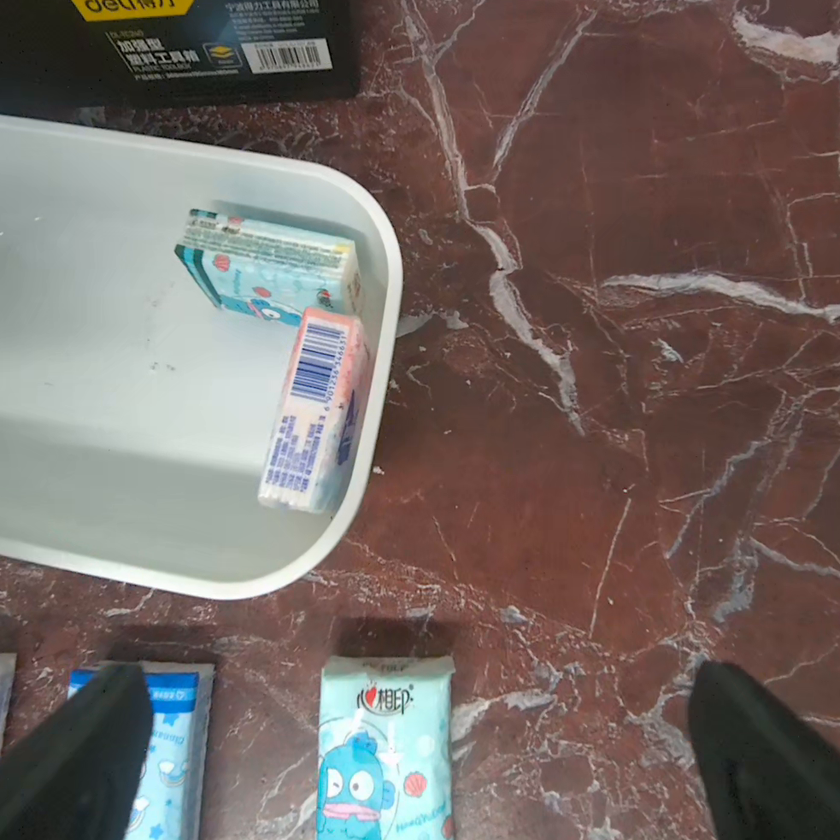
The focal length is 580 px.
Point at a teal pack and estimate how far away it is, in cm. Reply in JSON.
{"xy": [388, 701], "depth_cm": 22.5}
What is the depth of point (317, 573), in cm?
26.7
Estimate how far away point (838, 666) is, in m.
0.25
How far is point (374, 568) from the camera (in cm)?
26.6
